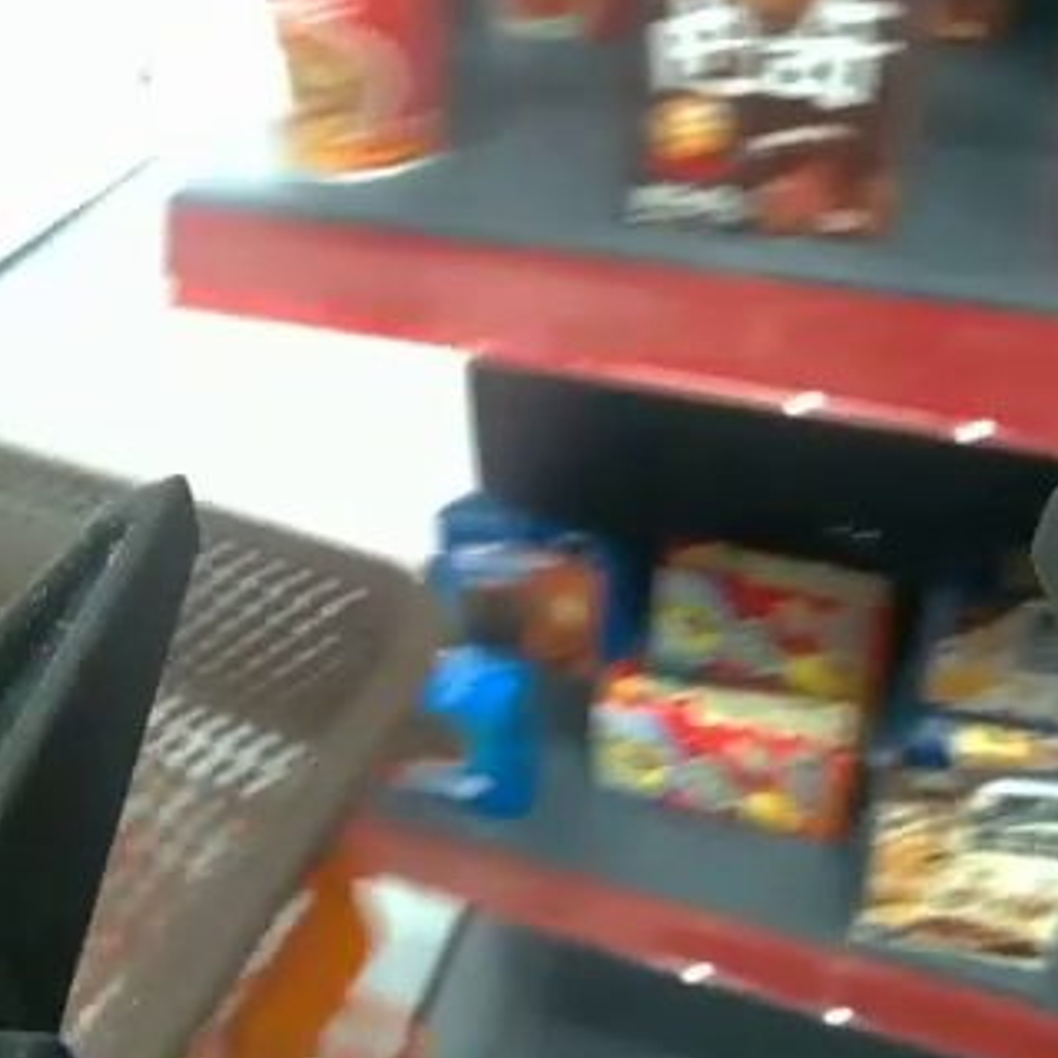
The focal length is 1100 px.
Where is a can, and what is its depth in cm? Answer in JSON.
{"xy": [343, 58], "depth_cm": 38.4}
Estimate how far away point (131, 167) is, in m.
1.873
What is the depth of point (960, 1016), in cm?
59.4
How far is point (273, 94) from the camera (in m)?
0.393
